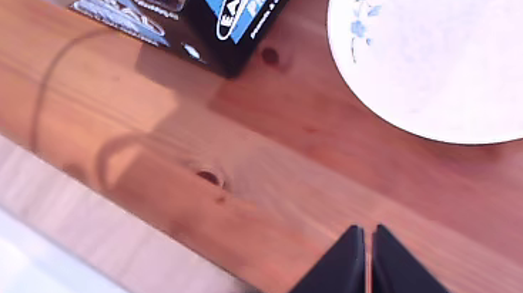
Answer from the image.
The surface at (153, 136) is 0.0 inches above the tabletop.
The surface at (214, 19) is 2.5 inches above the tabletop.
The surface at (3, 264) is 0.6 inches above the tabletop.
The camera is 14.8 inches above the tabletop.
